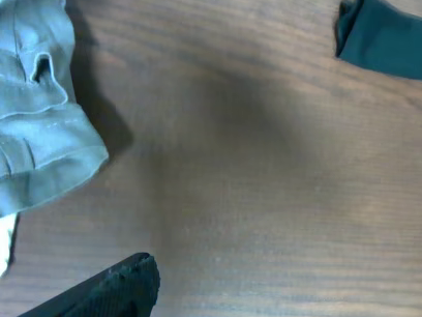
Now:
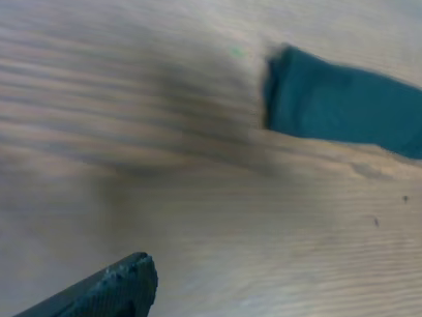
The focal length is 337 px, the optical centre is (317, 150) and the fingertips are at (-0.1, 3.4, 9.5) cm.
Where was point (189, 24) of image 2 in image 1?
out of view
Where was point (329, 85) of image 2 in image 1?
[392, 28]
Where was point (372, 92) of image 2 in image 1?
out of view
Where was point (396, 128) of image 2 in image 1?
out of view
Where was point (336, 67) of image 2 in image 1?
[401, 14]
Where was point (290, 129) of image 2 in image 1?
[356, 61]
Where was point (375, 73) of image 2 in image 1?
out of view
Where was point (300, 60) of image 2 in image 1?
[368, 6]
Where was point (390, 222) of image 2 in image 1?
out of view
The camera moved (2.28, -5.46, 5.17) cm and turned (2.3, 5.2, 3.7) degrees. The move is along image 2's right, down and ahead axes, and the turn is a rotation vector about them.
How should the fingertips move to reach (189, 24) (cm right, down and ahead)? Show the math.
In image 1: out of view, so can't triangulate
Depth ≈ 25.9 cm
Right of the camera = (x − centre x) × depth ÷ focal length = (189 − 317) × 25.9 ÷ 337 = -9.8 cm
Down from the camera = (y − centre y) × depth ÷ focal length = (24 − 150) × 25.9 ÷ 337 = -9.7 cm
Offset = (right, down, depth) − fingertips = (-9.8, -9.7, 25.9) − (-0.1, 3.4, 9.5) = (-9.7, -13.1, 16.4) cm
Between the fingers? no
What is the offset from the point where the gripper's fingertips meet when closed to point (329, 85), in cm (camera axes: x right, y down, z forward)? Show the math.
In image 1: (392, 28)
Lens distortion: small
With the camera's turn undone = (392, 28) rotated by (-2.3, -5.2, -3.7) degrees = (352, 41)
Disparity in y = 41 − 85 = -44 px
Pixels from centre = 41 − 150 = -109 px
Depth = (focal length × move down − pixels from centre × move ahead) ÷ disparity = (337 × (-5.46) − (-109) × 5.17) ÷ (-44) = (-1840.02 − (-563.53)) ÷ (-44) = -1276.49 ÷ (-44) = 29.0 cm
Right of the camera = (x − centre x) × depth ÷ focal length = (329 − 317) × 29.0 ÷ 337 = 1.0 cm
Down from the camera = (y − centre y) × depth ÷ focal length = (85 − 150) × 29.0 ÷ 337 = -5.6 cm
Offset = (right, down, depth) − fingertips = (1.0, -5.6, 29.0) − (-0.1, 3.4, 9.5) = (1.1, -9.0, 19.5) cm
Between the fingers? no
